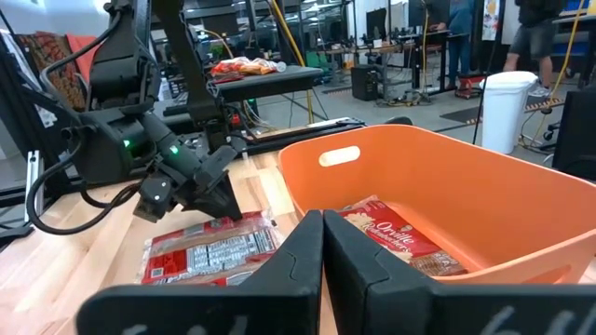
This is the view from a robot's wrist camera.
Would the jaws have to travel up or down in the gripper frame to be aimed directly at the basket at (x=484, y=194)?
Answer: Down
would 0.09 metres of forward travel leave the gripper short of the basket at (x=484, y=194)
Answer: Yes
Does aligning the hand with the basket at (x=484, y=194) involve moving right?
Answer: Yes
